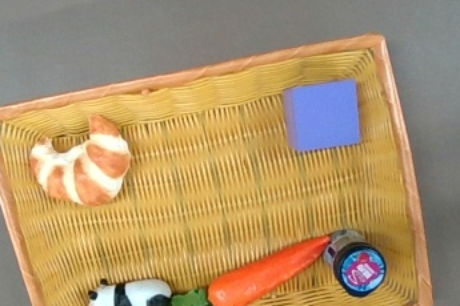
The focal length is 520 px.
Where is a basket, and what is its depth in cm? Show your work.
Location: (219, 194)
Edge pixels: (15, 250), (414, 170)
Span in the image = √((414 − 15)² + (250 − 170)²) = 407 px
True span ≈ 39.7 cm
Depth = focal length × true span / span in the image = 520 × 39.7 / 407 = 50.7 cm
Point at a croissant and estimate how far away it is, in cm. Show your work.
Location: (86, 174)
Edge pixels: (42, 185), (126, 145)
Span in the image = √((126 − 42)² + (185 − 145)²) = 93 px
True span ≈ 9.5 cm
Depth = focal length × true span / span in the image = 520 × 9.5 / 93 = 53.1 cm
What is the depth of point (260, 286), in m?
0.545
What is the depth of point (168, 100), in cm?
51.8
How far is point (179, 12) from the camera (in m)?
0.538
